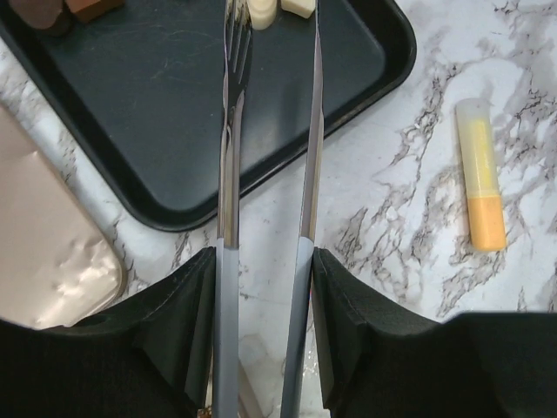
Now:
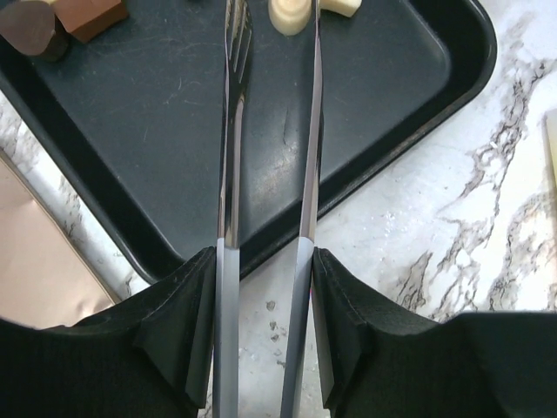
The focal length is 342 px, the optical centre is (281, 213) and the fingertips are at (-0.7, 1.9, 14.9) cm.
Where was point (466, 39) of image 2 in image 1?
[396, 41]
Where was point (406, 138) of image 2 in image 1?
[346, 113]
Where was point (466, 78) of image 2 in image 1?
[393, 70]
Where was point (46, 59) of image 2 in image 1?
[51, 34]
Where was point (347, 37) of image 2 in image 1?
[305, 35]
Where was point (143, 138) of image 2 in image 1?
[133, 105]
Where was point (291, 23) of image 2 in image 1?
[260, 20]
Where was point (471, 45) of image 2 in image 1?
[399, 46]
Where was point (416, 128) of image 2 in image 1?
[354, 106]
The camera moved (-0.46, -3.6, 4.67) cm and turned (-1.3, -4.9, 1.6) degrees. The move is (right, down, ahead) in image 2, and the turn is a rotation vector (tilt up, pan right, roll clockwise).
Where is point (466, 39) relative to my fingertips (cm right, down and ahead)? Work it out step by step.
In image 1: (396, 41)
Lens distortion: small
With the camera's turn undone = (396, 41) rotated by (1.3, 4.9, -1.6) degrees = (426, 22)
Parallax in x = 426 - 466 = -40 px
Pixels from centre = 426 - 281 = 145 px
Depth = (focal length × move right - pixels from centre × move ahead) / parallax = (342 × (-0.46) - 145 × 4.67) / (-40) = (-157.32 - 677.15) / (-40) = -834.47 / (-40) = 20.9 cm
Right of the camera ≈ 11.5 cm
Down from the camera ≈ -10.8 cm
Offset = (right, down, depth) - fingertips = (11.5, -10.8, 20.9) - (-0.7, 1.9, 14.9) = (12.2, -12.7, 6.0) cm
Is that point where the fingertips would close? no
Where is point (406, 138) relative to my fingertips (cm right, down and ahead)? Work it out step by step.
In image 1: (346, 113)
Lens distortion: small
With the camera's turn undone = (346, 113) rotated by (1.3, 4.9, -1.6) degrees = (374, 100)
Parallax in y = 100 - 138 = -38 px
Pixels from centre = 100 - 213 = -113 px
Depth = (focal length × move down - pixels from centre × move ahead) / parallax = (342 × (-3.6) - (-113) × 4.67) / (-38) = (-1231.2 - (-527.71)) / (-38) = -703.49 / (-38) = 18.5 cm
Right of the camera = (x - centre x) × depth / focal length = (406 - 281) × 18.5 / 342 = 6.8 cm
Down from the camera = (y - centre y) × depth / focal length = (138 - 213) × 18.5 / 342 = -4.1 cm
Offset = (right, down, depth) - fingertips = (6.8, -4.1, 18.5) - (-0.7, 1.9, 14.9) = (7.5, -6.0, 3.6) cm
Is that point where the fingertips would close? no
